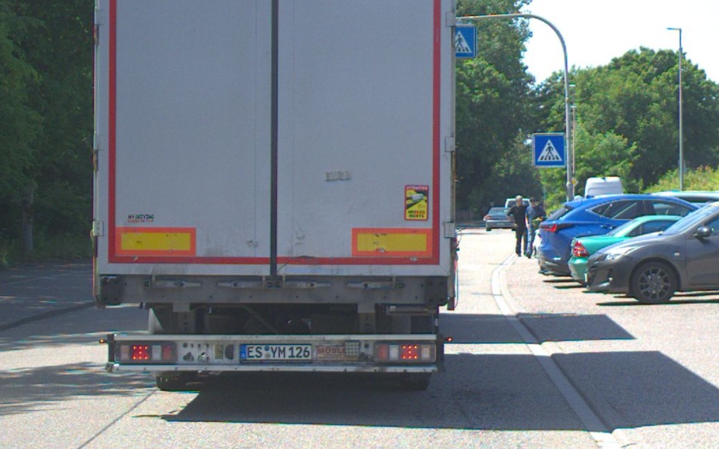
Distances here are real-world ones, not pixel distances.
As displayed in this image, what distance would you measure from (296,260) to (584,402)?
11.8 feet

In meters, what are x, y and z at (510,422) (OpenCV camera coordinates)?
(1.08, 1.42, 17.44)

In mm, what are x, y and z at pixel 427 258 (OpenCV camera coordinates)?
(466, 230, 16625)

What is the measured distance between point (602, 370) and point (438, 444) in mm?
6573

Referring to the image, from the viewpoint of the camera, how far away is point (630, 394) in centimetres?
1963

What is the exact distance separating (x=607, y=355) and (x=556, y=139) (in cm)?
3529

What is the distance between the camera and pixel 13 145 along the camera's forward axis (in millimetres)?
47638

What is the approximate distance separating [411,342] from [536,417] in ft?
5.04

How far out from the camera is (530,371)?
22322mm

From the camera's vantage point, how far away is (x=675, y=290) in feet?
113

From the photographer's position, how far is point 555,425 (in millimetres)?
17320

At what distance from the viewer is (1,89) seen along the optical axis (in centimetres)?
4618

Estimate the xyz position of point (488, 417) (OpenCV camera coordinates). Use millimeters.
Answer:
(950, 1412, 17880)

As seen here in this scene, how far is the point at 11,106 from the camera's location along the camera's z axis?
46580mm

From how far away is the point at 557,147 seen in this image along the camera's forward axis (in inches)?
2330

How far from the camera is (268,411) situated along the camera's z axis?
18076mm

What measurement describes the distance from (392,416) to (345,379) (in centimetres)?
92

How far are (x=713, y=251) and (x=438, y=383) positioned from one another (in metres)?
16.2
